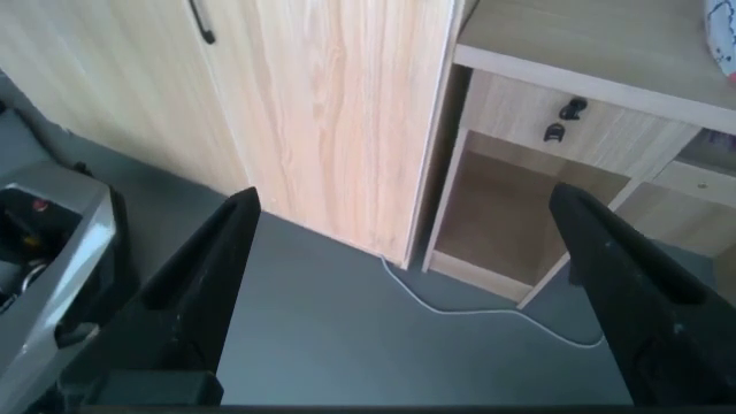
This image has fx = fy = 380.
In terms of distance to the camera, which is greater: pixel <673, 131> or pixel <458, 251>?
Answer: pixel <458, 251>
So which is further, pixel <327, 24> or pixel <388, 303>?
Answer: pixel <388, 303>
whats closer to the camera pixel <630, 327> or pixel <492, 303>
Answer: pixel <630, 327>
